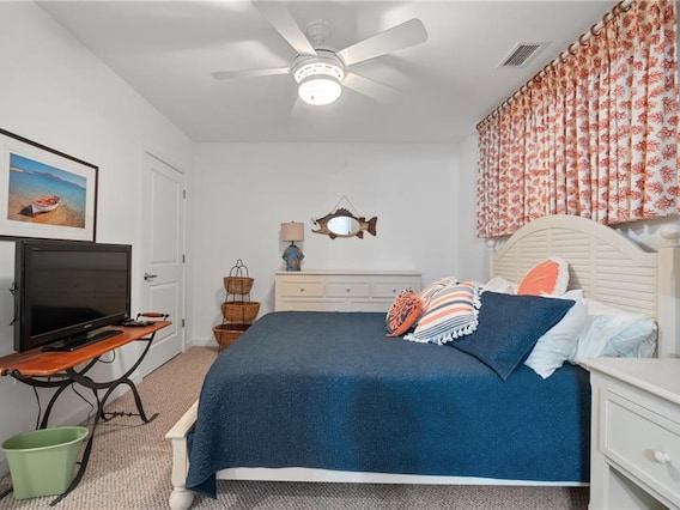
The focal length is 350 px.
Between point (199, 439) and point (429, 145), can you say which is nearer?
point (199, 439)

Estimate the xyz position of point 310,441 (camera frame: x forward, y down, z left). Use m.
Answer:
(1.40, 0.74, 0.12)

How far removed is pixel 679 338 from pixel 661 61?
122 centimetres

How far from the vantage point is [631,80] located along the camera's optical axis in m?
1.82

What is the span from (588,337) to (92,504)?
7.54 ft

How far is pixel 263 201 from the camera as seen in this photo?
4141mm

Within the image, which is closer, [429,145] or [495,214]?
[495,214]

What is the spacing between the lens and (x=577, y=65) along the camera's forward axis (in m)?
2.14

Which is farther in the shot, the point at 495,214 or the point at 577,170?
the point at 495,214

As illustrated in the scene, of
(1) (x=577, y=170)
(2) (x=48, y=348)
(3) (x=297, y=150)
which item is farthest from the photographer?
(3) (x=297, y=150)

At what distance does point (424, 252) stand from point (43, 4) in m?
3.72

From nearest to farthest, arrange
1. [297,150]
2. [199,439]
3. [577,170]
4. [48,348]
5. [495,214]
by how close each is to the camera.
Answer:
[199,439]
[48,348]
[577,170]
[495,214]
[297,150]

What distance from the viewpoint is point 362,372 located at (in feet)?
4.76

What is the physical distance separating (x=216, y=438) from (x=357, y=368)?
24.8 inches

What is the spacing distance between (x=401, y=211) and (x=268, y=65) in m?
2.30

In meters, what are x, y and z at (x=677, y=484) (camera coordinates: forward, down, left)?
(1.05, 0.66, -0.96)

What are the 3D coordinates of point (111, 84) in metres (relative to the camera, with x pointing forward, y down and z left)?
(2.48, -1.24, 1.66)

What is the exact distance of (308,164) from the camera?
414cm

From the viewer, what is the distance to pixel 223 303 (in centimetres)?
388

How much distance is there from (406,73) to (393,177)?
5.58 feet

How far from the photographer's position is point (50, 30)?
192cm

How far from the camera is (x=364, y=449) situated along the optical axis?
141cm

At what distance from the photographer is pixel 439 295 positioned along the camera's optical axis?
208 cm
